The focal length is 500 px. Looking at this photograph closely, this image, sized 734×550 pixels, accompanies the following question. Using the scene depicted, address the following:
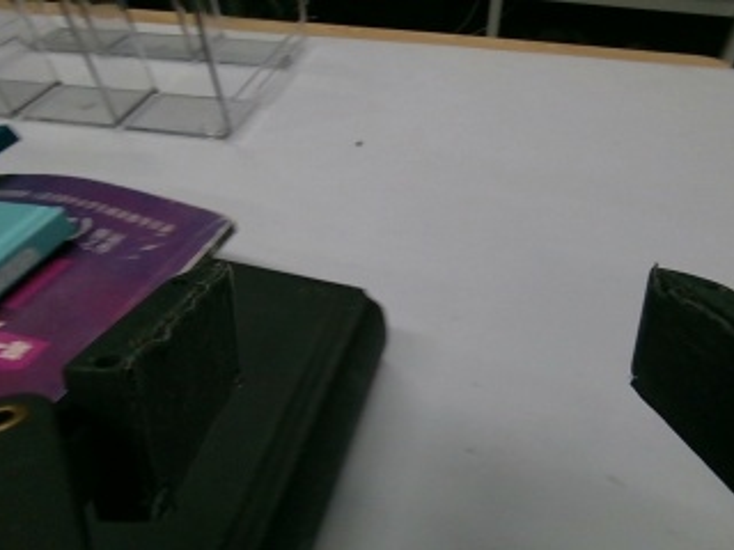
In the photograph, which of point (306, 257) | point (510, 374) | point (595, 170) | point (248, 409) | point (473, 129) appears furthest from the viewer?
point (473, 129)

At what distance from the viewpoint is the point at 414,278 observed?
0.735 ft

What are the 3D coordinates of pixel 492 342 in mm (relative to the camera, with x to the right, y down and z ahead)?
(50, 27, 197)

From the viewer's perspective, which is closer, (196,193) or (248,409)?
(248,409)

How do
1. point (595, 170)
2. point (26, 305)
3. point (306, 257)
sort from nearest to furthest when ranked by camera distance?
1. point (26, 305)
2. point (306, 257)
3. point (595, 170)

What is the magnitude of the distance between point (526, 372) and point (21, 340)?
0.555ft

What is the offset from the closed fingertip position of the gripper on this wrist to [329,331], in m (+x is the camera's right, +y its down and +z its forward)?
(-0.027, 0.011, 0.048)

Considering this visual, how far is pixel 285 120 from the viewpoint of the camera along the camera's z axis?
0.324 metres

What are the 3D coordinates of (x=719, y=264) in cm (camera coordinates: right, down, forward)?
(16.0, -0.5, 21.7)

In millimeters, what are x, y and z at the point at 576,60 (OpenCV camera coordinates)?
(157, -160, 363)

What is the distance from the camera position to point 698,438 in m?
0.076

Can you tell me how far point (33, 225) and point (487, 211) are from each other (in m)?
0.191

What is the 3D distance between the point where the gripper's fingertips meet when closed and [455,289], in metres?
0.109

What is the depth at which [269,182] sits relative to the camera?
28.0cm

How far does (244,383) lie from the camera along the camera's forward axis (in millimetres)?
149

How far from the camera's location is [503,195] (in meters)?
0.259

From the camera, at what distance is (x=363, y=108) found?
33.0cm

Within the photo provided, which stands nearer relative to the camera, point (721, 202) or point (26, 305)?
point (26, 305)

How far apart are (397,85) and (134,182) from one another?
7.21 inches

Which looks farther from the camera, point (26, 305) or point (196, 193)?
point (196, 193)

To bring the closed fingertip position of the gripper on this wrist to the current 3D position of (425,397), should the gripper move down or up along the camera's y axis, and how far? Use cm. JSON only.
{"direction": "down", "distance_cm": 3.9}

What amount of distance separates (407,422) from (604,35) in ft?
6.951

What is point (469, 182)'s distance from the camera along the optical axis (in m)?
0.269

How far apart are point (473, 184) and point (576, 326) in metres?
0.101

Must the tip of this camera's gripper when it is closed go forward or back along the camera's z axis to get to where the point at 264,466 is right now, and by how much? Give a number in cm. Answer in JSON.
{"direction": "forward", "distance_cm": 2.0}

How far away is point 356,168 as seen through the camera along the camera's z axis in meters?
0.284

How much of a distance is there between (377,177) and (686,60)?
0.287 metres
